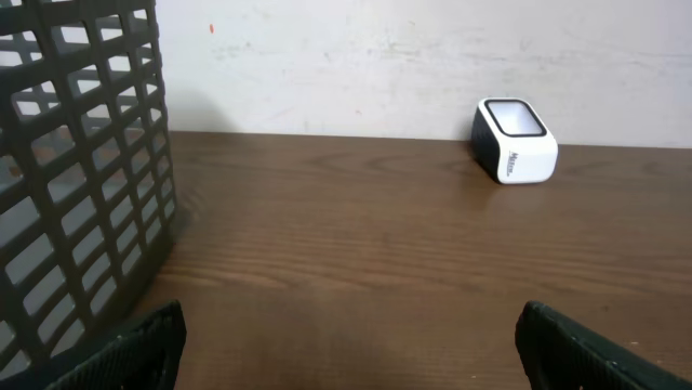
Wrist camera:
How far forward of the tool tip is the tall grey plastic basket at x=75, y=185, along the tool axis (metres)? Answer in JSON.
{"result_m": 0.104}

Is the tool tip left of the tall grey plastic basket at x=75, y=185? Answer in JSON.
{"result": false}

